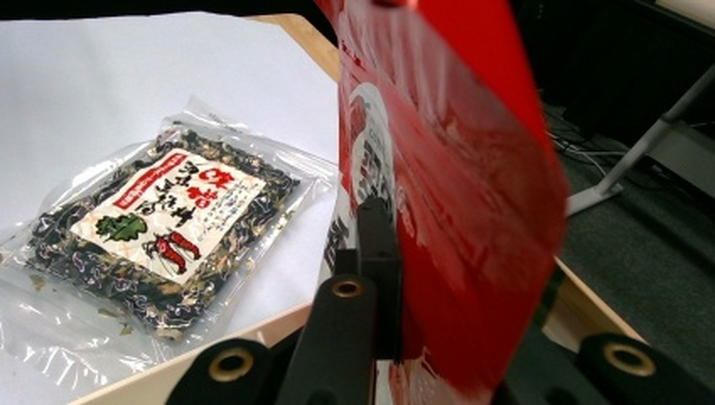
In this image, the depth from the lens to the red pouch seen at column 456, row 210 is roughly 5.8 cm.
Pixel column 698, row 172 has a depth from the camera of 124.3 cm.
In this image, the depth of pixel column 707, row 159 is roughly 121.4 cm.
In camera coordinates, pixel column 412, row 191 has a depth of 7.5 cm.
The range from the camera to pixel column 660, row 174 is 163.9 cm.
